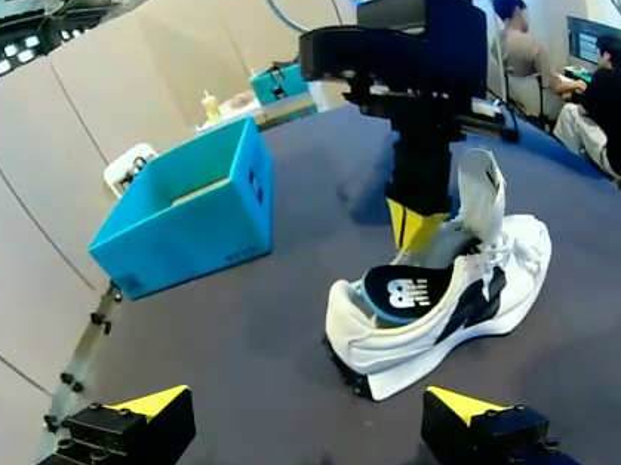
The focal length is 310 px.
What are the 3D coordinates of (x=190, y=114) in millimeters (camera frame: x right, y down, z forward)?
(-1043, -1066, 2496)

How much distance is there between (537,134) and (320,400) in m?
0.699

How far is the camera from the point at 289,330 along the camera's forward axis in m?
0.367

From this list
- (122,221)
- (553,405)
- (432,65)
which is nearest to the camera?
(432,65)

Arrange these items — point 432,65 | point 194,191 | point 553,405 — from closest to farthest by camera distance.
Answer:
point 432,65 → point 553,405 → point 194,191

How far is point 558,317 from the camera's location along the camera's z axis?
10.15 inches

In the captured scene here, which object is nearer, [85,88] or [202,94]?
[85,88]

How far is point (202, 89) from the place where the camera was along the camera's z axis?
233.8 cm

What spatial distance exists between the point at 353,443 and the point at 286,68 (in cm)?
170.6

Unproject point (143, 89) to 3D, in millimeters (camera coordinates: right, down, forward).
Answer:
(-1390, -1256, 2186)

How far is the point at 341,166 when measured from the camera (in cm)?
65.4

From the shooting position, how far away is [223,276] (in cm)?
49.3

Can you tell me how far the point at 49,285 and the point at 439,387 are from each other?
218.2 centimetres

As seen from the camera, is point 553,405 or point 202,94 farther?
point 202,94

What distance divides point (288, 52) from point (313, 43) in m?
2.333

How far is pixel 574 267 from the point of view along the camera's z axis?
0.293 m

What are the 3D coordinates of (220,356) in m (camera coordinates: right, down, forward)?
(-0.117, 0.156, 0.368)

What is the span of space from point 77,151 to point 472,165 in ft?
8.296

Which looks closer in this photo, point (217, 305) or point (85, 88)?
point (217, 305)

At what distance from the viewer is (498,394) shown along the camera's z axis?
227 millimetres

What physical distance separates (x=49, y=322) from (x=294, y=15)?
264.8 cm

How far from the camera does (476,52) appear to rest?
0.143 metres

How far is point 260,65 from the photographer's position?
7.122ft
